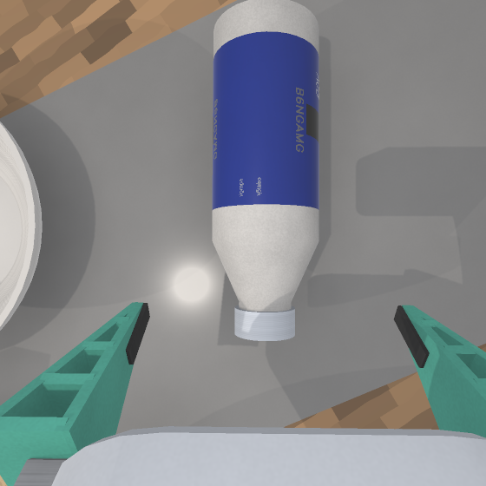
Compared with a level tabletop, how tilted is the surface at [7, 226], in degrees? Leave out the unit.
0
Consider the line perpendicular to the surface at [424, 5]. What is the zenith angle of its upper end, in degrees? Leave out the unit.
0
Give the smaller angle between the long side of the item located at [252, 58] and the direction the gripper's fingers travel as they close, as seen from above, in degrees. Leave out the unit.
90
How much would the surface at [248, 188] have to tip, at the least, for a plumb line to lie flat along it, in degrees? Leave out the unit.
76
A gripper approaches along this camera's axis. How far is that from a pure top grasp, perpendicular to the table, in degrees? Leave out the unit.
5
